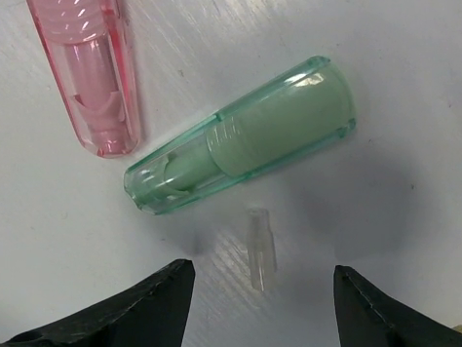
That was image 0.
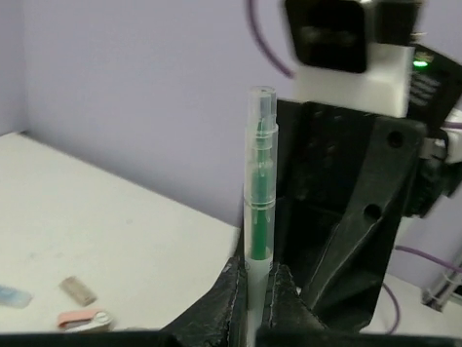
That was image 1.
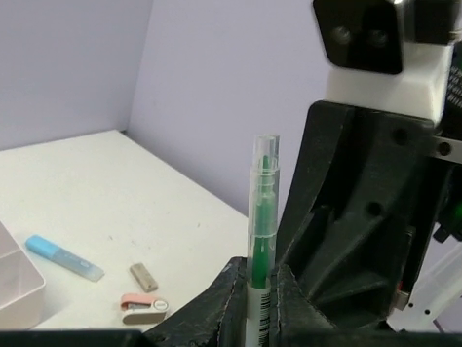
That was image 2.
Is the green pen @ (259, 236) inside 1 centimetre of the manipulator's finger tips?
no
